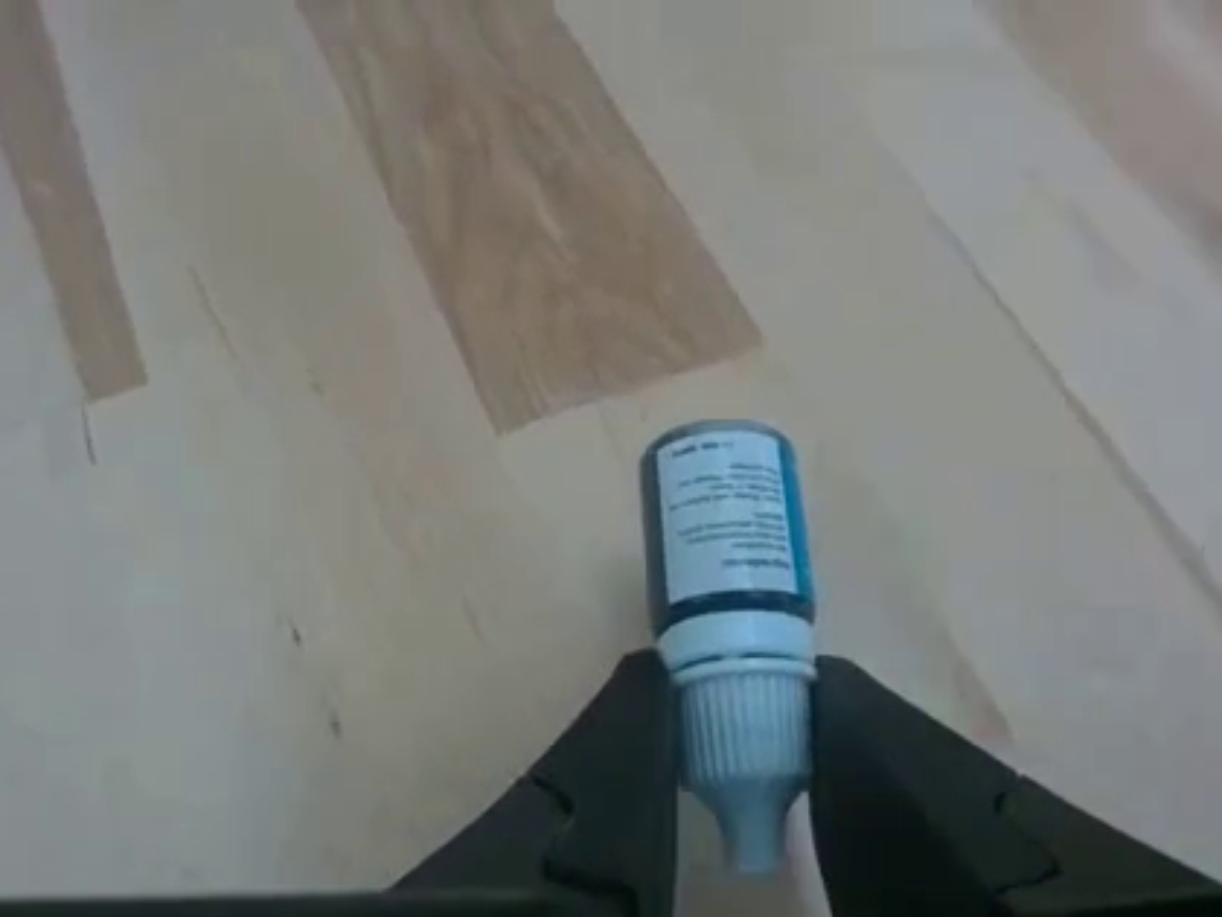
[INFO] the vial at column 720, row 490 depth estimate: 4.1 inches.
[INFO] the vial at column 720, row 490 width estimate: 0.6 inches.
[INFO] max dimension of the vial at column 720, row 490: 1.9 inches.
